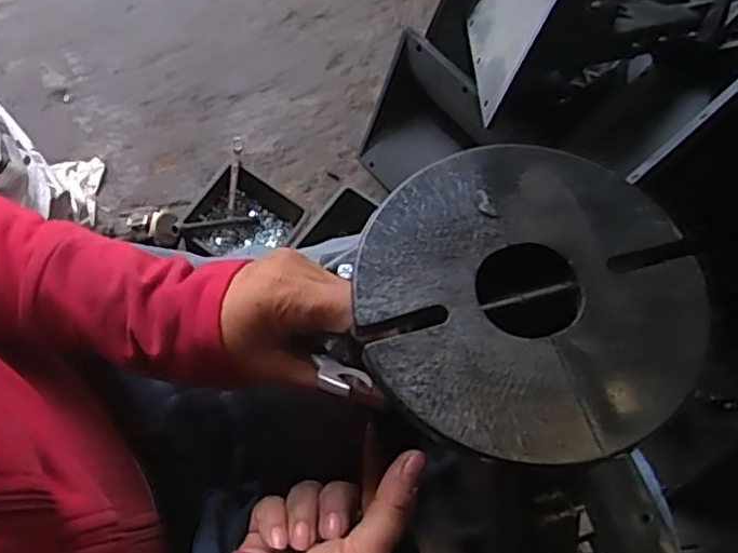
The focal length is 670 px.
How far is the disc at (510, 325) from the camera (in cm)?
22.8
